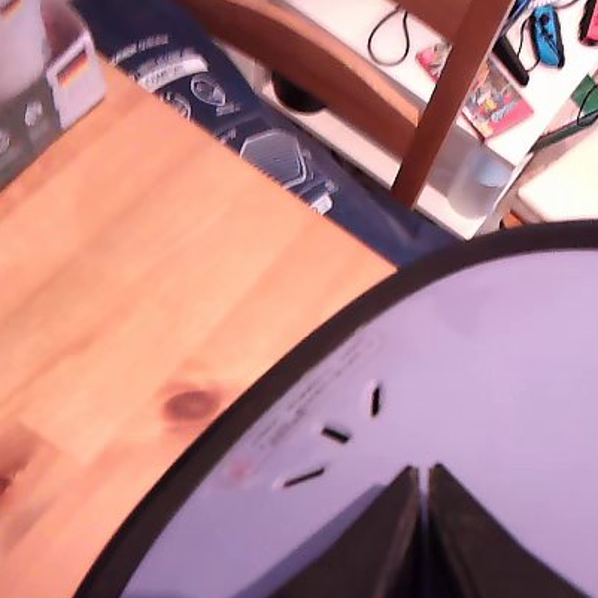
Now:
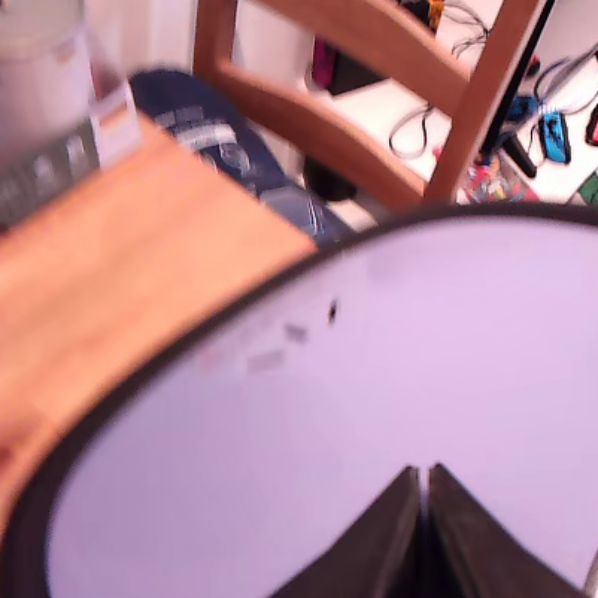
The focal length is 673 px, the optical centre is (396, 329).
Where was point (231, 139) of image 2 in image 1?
[202, 67]
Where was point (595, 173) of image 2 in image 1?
[589, 76]
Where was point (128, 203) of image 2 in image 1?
[100, 170]
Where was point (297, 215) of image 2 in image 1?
[285, 166]
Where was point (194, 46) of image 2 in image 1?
out of view
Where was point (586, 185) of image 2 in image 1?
[579, 89]
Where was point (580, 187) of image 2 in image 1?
[573, 92]
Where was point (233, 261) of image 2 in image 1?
[226, 235]
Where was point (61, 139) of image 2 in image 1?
[16, 104]
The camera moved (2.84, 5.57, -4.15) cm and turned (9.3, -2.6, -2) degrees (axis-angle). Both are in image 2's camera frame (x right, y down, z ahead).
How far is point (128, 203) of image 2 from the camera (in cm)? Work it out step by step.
Same point in image 1: (100, 170)
Lens distortion: small
Without the rotation = (100, 170) rotated by (-9.3, 2.6, 2) degrees = (146, 275)
Shift in y = 275 - 203 = 72 px
Pixels from centre = 275 - 329 = -54 px
Depth = (focal length * move down - pixels from centre * move ahead) / shift = (673 * 5.57 - (-54) * (-4.15)) / 72 = (3748.61 - 224.1) / 72 = 3524.51 / 72 = 49.0 cm
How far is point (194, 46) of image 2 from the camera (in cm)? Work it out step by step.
Same point in image 1: out of view, so can't triangulate
Depth by eye ~ 76.4 cm
